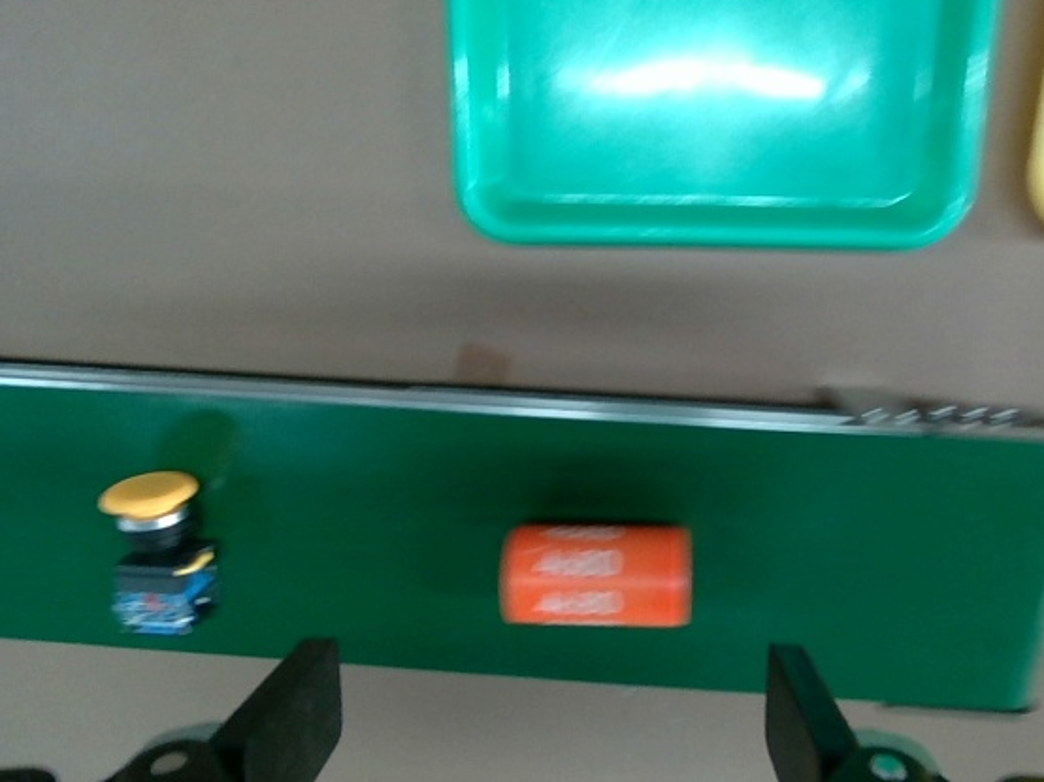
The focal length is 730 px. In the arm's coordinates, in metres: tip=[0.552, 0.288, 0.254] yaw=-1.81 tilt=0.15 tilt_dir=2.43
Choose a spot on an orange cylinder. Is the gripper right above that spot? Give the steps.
Orange cylinder: pixel (594, 577)
Going straight down, the gripper lands at: (608, 424)
Error right in the picture ≈ -0.004 m
Error up in the picture ≈ -0.052 m
Picture right, in the arm's axes = (cos(yaw), sin(yaw)) = (cos(-1.81), sin(-1.81)) = (-0.237, -0.972)
Picture up, in the arm's axes = (-sin(yaw), cos(yaw)) = (0.972, -0.237)
Move = error right * picture right + error up * picture up = -0.004 * (-0.237, -0.972) + (-0.052) * (0.972, -0.237) = (-0.050, 0.016) m
Target = tip + move = (0.552, 0.288) + (-0.050, 0.016) = (0.502, 0.304) m
Length of the move = sqrt((-0.050)^2 + 0.016^2) = 0.052 m
Lined up (within 0.02 m)? 0.052 >= 0.02, so no
